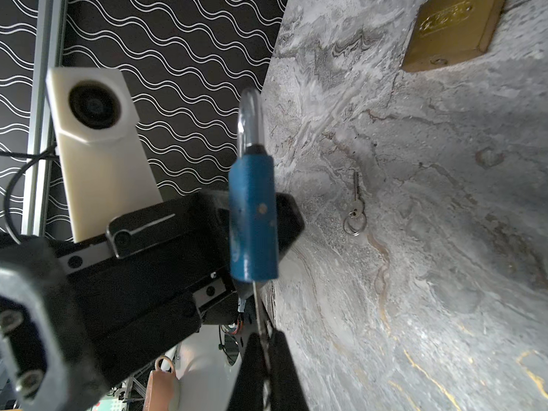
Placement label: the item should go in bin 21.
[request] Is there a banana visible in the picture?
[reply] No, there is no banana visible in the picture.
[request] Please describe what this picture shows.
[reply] A black gripper holds a small blue padlock above a grey marbled surface on which a small key and a brass-coloured padlock lie, with a dark wavy-patterned backdrop and a pale camera-like device to the left.
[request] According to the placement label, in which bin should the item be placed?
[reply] Bin 21
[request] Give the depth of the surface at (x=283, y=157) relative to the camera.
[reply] about 393 millimeters
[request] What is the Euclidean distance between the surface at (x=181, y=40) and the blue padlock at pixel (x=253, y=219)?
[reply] about 581 millimeters
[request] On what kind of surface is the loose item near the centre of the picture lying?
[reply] On a grey marbled surface
